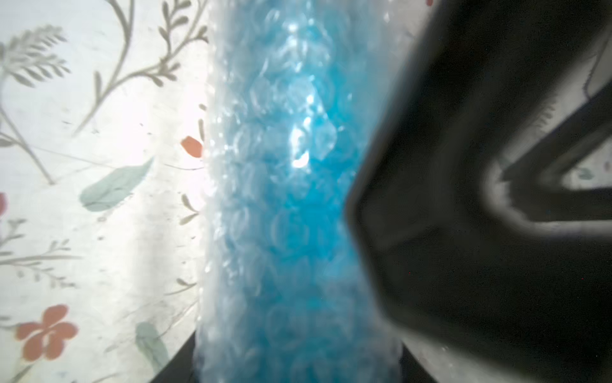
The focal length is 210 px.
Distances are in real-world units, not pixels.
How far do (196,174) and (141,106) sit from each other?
0.04 metres

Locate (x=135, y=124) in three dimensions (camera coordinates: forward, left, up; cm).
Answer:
(9.1, 6.9, 2.5)

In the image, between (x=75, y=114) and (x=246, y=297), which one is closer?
(x=246, y=297)

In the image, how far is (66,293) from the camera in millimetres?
83

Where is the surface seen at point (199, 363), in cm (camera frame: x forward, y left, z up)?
(6.1, 2.8, -4.7)

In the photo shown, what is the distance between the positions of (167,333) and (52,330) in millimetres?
39

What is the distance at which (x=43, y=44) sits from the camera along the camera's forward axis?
8.2cm

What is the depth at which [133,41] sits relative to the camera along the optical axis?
92 mm

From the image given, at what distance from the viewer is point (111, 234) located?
0.288 feet

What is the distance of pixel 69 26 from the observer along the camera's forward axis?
3.35 inches

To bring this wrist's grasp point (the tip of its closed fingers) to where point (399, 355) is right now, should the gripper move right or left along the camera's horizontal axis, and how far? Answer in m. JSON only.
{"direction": "right", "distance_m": 0.029}

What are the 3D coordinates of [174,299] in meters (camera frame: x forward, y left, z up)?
(0.094, 0.053, -0.045)

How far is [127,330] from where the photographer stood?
0.290ft

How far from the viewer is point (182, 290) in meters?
0.10

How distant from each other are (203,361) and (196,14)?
0.423 feet

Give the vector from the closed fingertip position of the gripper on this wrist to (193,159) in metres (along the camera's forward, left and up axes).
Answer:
(0.003, 0.048, 0.063)

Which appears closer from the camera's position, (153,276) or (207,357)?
(207,357)

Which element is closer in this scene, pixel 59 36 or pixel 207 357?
pixel 207 357

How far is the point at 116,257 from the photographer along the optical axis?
88mm

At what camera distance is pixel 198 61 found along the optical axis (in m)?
0.10

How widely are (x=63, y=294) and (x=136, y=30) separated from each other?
0.10m

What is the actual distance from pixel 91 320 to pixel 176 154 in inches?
2.73

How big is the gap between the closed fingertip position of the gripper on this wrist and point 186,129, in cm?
9.1

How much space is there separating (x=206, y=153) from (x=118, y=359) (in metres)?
0.09
